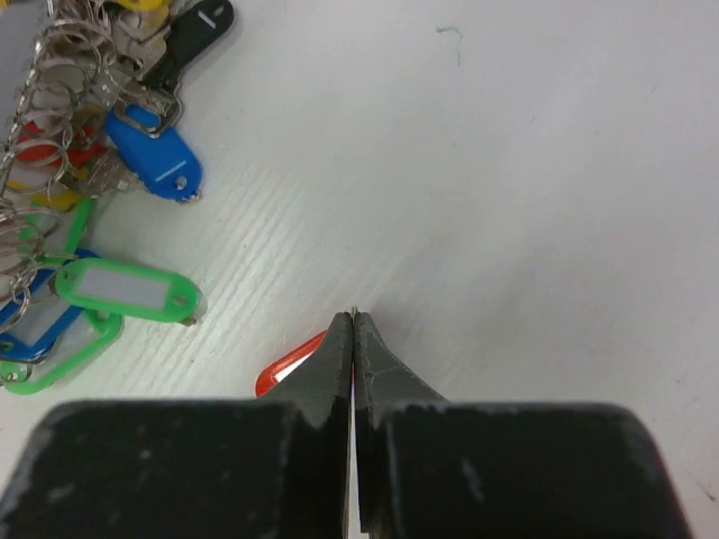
Operator: Would turning the camera to the right make the blue-tagged key @ x=163, y=162 drift toward the edge of the frame?
Robot: Yes
Operator: If this picture were rotated 90 degrees clockwise, which of the blue-tagged key @ x=163, y=162 or the green-tagged key @ x=91, y=283 would be further left?
Robot: The green-tagged key
